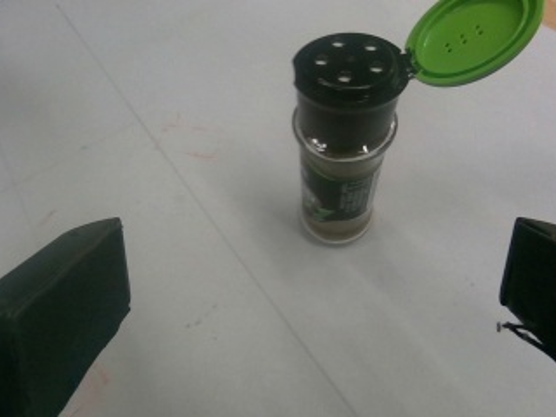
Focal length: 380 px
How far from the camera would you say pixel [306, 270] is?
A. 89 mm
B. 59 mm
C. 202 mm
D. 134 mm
C. 202 mm
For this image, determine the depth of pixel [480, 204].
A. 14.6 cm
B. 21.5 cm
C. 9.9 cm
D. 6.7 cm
B. 21.5 cm
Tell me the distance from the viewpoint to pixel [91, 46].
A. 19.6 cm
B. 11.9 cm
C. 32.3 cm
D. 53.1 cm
C. 32.3 cm
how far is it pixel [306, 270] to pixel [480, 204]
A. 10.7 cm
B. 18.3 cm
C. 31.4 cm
A. 10.7 cm
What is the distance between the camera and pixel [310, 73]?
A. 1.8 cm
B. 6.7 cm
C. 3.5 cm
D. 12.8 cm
D. 12.8 cm
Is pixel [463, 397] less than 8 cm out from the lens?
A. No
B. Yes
A. No
